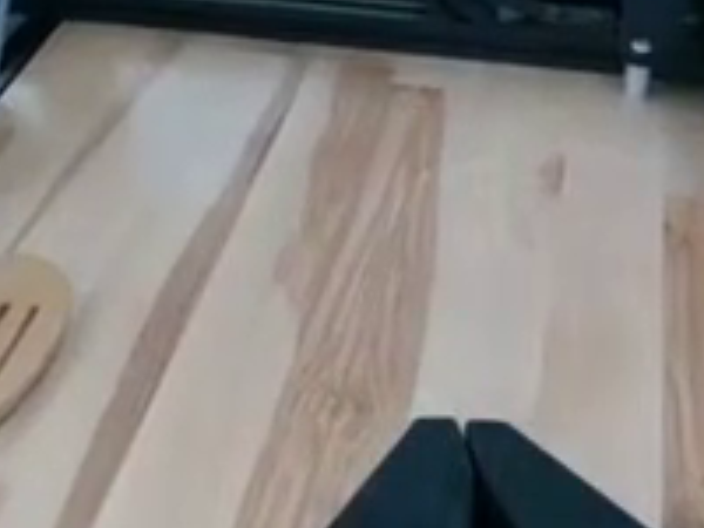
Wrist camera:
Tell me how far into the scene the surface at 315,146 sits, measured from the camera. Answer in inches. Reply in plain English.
The distance from the camera to the surface at 315,146 is 20.9 in.

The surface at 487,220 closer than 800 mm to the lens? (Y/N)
Y

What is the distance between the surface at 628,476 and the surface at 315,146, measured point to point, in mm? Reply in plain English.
Measured point to point, the surface at 628,476 and the surface at 315,146 are 225 mm apart.

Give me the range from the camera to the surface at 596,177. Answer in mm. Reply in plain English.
In this image, the depth of the surface at 596,177 is roughly 514 mm.

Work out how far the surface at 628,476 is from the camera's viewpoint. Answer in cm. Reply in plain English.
From the lens, the surface at 628,476 is about 38.0 cm away.

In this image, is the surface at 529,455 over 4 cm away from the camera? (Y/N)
Y

